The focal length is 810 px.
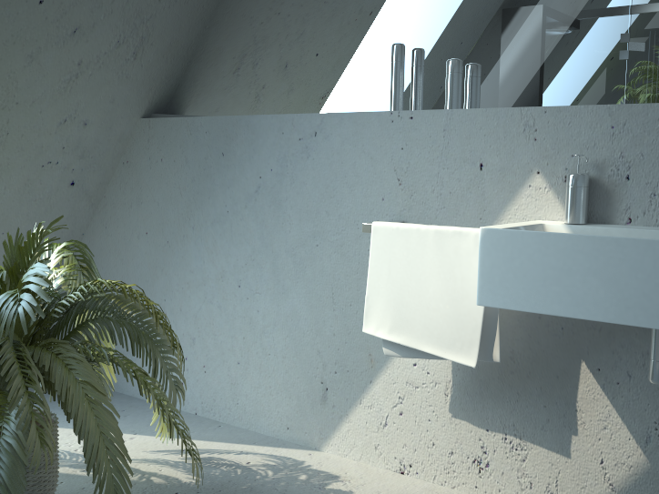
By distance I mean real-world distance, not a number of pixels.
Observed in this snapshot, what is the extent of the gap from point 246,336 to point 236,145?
743mm

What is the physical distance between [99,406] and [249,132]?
1321mm

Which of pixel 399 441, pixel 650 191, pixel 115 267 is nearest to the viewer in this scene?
pixel 650 191

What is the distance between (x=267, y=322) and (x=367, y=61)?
104 centimetres

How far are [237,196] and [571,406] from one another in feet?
4.77

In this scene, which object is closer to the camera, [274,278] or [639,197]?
[639,197]

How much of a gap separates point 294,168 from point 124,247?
40.3 inches

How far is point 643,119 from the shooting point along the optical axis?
2209 millimetres

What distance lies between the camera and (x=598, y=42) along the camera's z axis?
2383 millimetres

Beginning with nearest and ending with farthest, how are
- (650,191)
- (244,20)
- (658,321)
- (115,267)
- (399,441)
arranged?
1. (658,321)
2. (650,191)
3. (399,441)
4. (244,20)
5. (115,267)

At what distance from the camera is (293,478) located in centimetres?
270

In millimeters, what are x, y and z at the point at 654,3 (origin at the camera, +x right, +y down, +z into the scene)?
(912, -684, 2285)

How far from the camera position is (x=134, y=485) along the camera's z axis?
2602 mm

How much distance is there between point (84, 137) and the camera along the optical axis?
3.28 meters

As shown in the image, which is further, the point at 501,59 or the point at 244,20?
the point at 244,20

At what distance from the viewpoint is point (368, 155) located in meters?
2.75

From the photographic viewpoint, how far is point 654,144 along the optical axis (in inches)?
86.5

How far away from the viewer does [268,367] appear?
121 inches

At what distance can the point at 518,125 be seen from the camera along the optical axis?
2421 mm

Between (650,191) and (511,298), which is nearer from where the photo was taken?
(511,298)

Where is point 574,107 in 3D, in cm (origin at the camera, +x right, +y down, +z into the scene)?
(70, -40, 232)

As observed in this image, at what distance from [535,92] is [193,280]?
1.56m

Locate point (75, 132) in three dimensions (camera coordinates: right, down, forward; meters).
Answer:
(-1.02, -0.46, 3.22)
